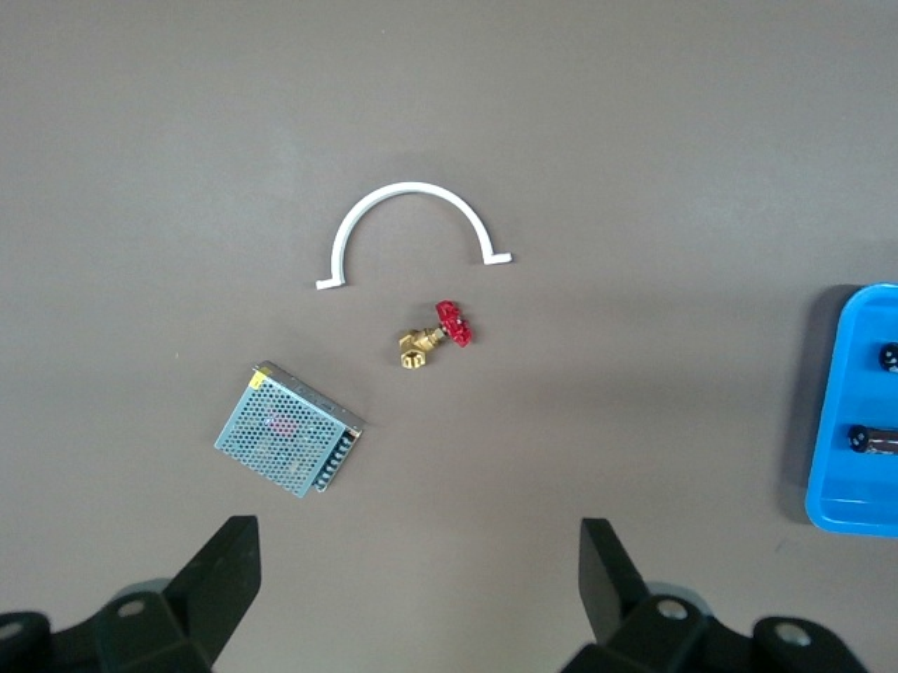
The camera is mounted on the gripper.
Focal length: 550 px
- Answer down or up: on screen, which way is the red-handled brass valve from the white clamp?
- down
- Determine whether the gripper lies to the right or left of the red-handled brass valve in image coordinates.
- right
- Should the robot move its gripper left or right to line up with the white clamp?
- left
